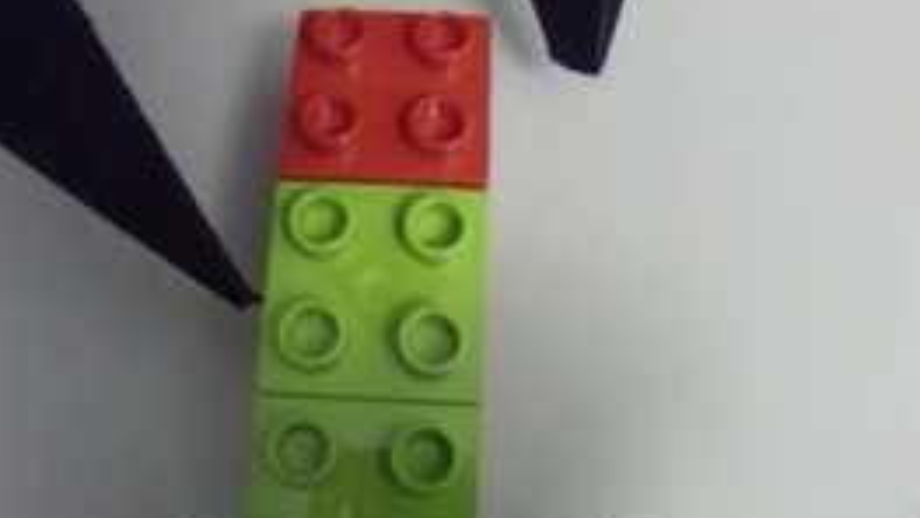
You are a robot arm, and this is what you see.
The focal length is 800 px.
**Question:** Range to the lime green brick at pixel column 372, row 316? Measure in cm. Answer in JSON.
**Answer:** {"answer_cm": 10.9}

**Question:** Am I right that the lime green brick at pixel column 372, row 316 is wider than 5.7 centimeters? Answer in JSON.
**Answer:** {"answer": false}

